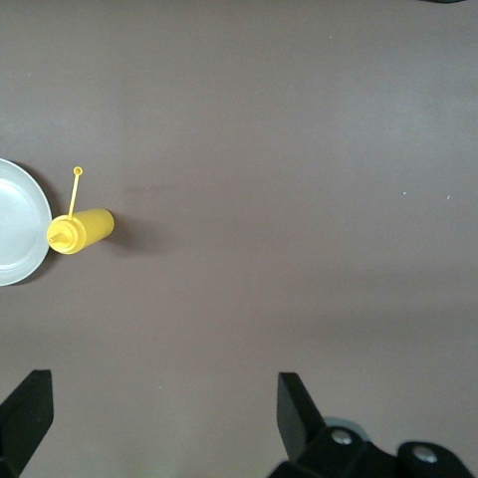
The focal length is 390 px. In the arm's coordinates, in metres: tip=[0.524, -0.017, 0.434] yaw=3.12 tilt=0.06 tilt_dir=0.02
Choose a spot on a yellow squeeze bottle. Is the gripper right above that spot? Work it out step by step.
Yellow squeeze bottle: at (75, 231)
Where the gripper would land: (200, 245)
Gap right in the picture ≈ -0.143 m
Gap up in the picture ≈ 0.037 m
Picture right, in the arm's axes = (cos(yaw), sin(yaw)) = (cos(3.12), sin(3.12)) = (-1.000, 0.022)
Picture up, in the arm's axes = (-sin(yaw), cos(yaw)) = (-0.022, -1.000)
Move = gap right × picture right + gap up × picture up = -0.143 × (-1.000, 0.022) + 0.037 × (-0.022, -1.000) = (0.142, -0.040) m
Goal = tip + move = (0.524, -0.017) + (0.142, -0.040) = (0.666, -0.057) m
Distance to move = √(0.142² + (-0.040)²) = 0.148 m
Lined up (within 0.02 m)? 0.148 ≥ 0.02, so no
